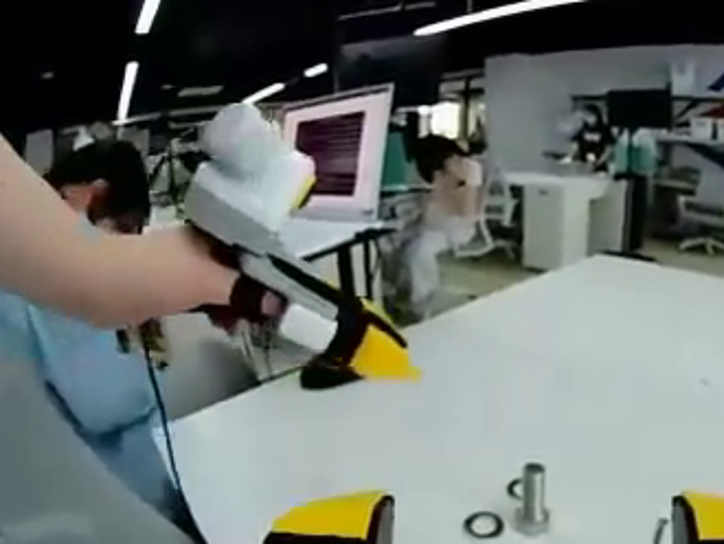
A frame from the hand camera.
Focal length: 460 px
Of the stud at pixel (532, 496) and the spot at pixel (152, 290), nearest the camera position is the spot at pixel (152, 290).
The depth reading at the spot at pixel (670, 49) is 421 cm.
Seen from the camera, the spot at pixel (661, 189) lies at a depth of 408 cm.
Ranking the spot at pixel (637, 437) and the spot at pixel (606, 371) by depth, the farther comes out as the spot at pixel (606, 371).
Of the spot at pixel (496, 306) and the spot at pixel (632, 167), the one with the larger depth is the spot at pixel (632, 167).
